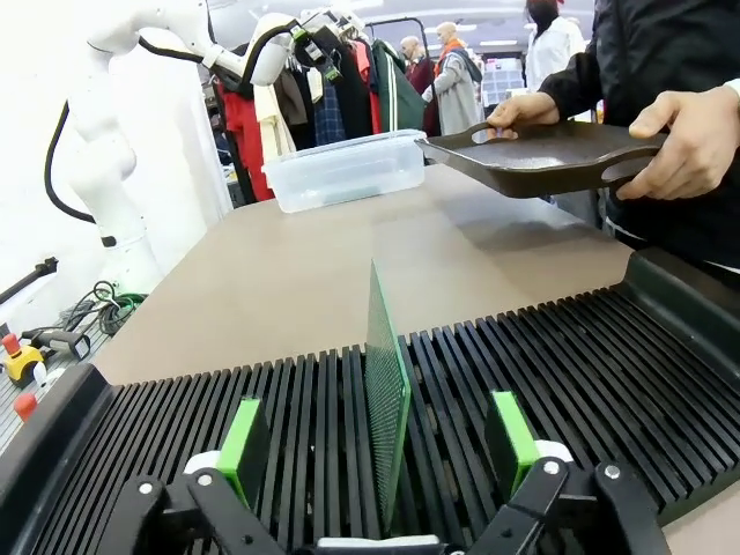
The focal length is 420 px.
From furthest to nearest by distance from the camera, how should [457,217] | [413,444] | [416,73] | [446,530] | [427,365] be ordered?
[416,73] → [457,217] → [427,365] → [413,444] → [446,530]

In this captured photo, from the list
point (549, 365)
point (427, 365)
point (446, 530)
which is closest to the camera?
point (446, 530)

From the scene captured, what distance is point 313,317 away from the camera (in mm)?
381

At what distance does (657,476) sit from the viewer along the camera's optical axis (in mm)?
136

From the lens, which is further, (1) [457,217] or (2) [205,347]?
(1) [457,217]

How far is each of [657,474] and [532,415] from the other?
0.241 feet

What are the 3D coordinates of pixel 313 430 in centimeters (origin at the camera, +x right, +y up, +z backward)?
(-3.2, -8.0, -22.1)

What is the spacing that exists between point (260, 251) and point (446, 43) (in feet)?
9.89

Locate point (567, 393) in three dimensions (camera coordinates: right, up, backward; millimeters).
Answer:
(104, -57, -202)

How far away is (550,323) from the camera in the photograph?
0.27 m

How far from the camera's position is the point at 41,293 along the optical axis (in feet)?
3.13

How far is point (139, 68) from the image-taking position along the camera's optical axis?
5.051 feet

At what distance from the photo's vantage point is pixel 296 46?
690 millimetres

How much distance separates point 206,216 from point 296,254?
1611 millimetres

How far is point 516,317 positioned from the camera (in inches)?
10.95

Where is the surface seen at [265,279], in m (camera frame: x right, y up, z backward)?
(-0.130, 0.009, -0.503)

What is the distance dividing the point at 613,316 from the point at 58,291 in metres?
1.38

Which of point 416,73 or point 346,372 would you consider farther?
point 416,73

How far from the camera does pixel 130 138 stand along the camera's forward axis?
163.8 centimetres

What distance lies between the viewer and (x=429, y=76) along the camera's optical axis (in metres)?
3.10

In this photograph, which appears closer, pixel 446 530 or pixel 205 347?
pixel 446 530

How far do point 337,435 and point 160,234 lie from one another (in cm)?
196.5

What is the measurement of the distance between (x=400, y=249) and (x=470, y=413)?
32.2cm
